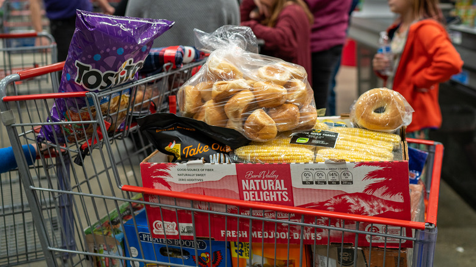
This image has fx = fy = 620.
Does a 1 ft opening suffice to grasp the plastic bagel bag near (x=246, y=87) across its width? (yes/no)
yes
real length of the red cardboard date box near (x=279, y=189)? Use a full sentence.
The physical length of the red cardboard date box near (x=279, y=189) comes to roughly 1.7 ft.
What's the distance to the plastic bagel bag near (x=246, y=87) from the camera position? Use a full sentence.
Measured from the camera, the plastic bagel bag near (x=246, y=87) is 4.1 ft away.
